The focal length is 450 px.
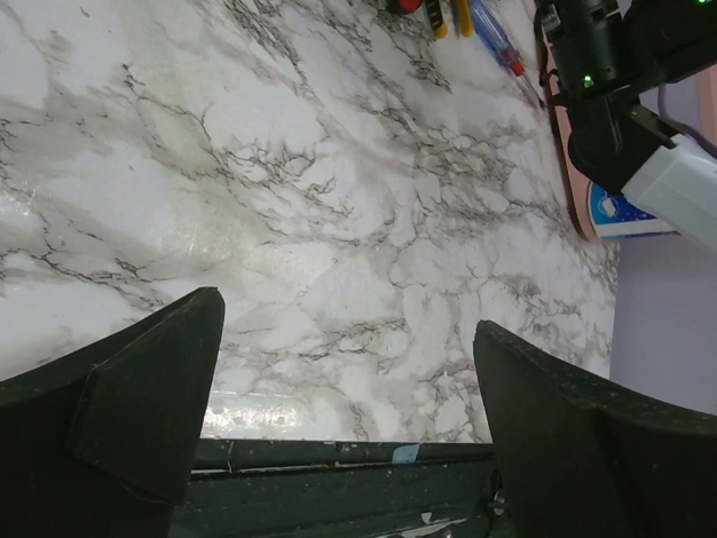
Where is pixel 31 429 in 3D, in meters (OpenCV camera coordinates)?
(-0.047, 0.023, 0.063)

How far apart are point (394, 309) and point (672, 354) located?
2.056 ft

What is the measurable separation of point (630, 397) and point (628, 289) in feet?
2.942

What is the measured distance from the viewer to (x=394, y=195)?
1.425 ft

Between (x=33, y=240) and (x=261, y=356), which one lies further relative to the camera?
(x=261, y=356)

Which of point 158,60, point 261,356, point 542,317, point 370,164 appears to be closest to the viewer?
point 158,60

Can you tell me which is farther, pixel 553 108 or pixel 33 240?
pixel 553 108

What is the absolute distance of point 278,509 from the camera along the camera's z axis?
13.52 inches

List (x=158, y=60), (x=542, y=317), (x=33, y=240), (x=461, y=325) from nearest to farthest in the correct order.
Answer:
(x=33, y=240) < (x=158, y=60) < (x=461, y=325) < (x=542, y=317)

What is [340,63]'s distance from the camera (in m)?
0.392

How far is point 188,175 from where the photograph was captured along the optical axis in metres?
0.302

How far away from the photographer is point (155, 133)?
28.8 cm

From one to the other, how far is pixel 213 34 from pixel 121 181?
0.126 meters

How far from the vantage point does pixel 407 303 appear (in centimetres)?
44.4

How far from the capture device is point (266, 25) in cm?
34.4

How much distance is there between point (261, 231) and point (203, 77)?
113 millimetres

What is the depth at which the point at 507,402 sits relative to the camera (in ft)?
0.374

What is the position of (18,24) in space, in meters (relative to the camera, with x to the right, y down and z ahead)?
(-0.183, -0.131, 0.243)

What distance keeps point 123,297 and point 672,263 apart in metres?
0.892

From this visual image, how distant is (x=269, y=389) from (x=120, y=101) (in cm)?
22.0

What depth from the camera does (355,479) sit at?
396 millimetres

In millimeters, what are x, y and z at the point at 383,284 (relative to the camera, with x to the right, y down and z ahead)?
(23, 15, 423)

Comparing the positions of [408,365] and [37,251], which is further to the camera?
[408,365]
